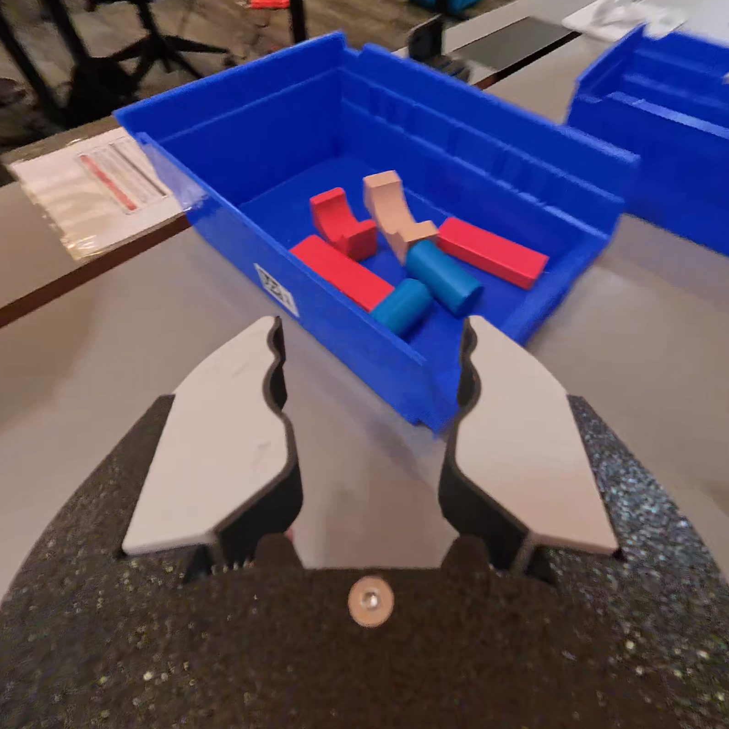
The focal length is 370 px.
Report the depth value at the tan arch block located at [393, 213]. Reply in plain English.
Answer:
The tan arch block located at [393, 213] sits 0.329 m from the camera.
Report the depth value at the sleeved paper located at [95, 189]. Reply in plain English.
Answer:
The sleeved paper located at [95, 189] sits 0.362 m from the camera.
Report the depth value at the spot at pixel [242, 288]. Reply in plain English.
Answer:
The spot at pixel [242, 288] sits 0.305 m from the camera.
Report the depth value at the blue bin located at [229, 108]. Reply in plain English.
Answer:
The blue bin located at [229, 108] sits 0.293 m from the camera.
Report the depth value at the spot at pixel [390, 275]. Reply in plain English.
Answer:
The spot at pixel [390, 275] sits 0.310 m from the camera.
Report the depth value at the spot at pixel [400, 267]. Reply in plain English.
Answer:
The spot at pixel [400, 267] sits 0.315 m from the camera.
